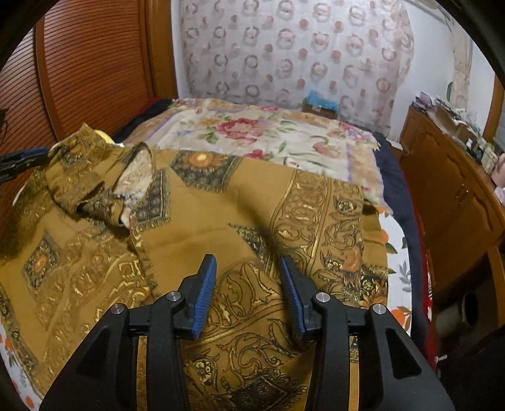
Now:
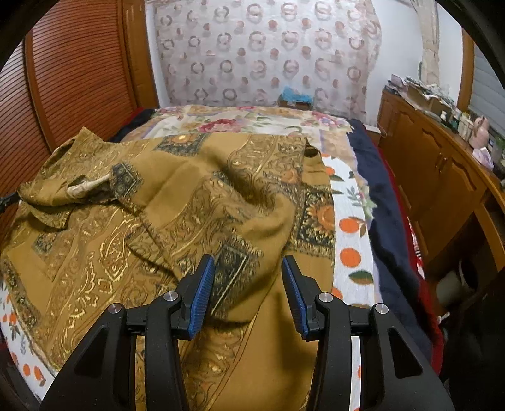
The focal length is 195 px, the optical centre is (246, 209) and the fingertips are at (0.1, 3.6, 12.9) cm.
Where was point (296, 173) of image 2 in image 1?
[358, 252]
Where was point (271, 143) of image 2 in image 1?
[324, 193]
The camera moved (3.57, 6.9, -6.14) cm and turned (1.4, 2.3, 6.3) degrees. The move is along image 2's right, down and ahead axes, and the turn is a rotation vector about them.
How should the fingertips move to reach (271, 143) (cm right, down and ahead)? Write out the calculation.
In image 1: (324, 193)
Lens distortion: small
With the camera's turn undone = (324, 193) rotated by (-1.4, -2.3, -6.3) degrees = (313, 190)
Parallax in y = 190 − 143 = 47 px
Pixels from centre = 190 − 209 = -19 px
Depth = (focal length × move down − pixels from centre × move ahead) ÷ parallax = (195 × 6.9 − (-19) × (-6.14)) ÷ 47 = (1345.5 − 116.66) ÷ 47 = 1228.84 ÷ 47 = 26.1 cm
Right of the camera ≈ 3.4 cm
Down from the camera ≈ -9.4 cm
Offset = (right, down, depth) − fingertips = (3.4, -9.4, 26.1) − (0.1, 3.6, 12.9) = (3.3, -13.0, 13.2) cm
Between the fingers? no
